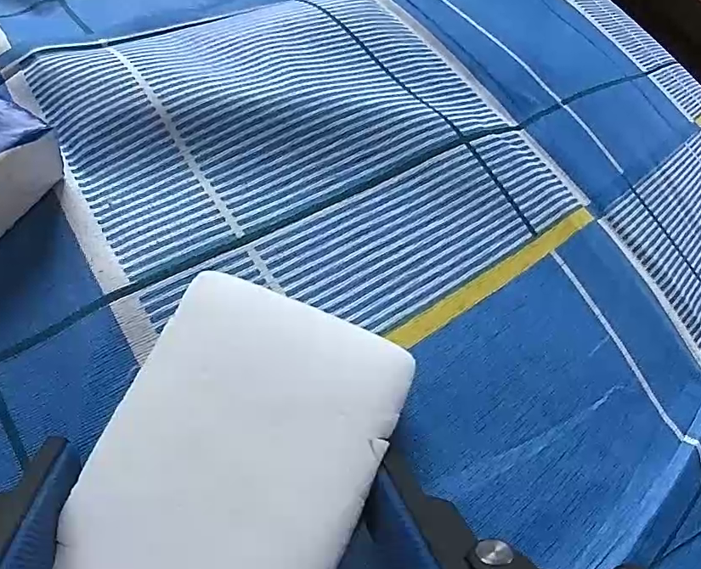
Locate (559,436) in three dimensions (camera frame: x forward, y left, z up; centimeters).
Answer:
(14.2, -6.4, -4.3)

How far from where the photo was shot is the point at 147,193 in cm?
14.4

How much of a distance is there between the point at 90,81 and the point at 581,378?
7.41 inches

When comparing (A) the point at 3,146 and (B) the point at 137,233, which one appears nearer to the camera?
(A) the point at 3,146

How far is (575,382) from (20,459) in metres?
0.159

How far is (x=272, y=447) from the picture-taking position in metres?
0.099

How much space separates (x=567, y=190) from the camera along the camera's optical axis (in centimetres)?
19.5

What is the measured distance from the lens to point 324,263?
0.149 metres

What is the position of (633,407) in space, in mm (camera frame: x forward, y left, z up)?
(155, -98, -38)

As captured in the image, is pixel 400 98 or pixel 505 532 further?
pixel 400 98

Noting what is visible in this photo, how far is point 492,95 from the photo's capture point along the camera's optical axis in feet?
0.694

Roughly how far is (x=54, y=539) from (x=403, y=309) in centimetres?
10.7

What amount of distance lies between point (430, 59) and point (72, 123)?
14.8cm

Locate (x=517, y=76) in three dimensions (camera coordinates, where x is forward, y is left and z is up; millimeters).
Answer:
(225, -83, 96)

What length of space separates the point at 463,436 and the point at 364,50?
0.501 ft

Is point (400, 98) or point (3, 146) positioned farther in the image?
point (400, 98)

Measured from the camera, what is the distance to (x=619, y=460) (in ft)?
0.470

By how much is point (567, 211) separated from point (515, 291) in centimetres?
5.1

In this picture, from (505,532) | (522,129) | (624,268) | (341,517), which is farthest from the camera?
(522,129)

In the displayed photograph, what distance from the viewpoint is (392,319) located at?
14.6 cm

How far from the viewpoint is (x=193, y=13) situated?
19.1 cm

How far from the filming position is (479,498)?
12.7cm

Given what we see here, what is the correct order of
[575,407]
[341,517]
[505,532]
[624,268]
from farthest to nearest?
[624,268] → [575,407] → [505,532] → [341,517]
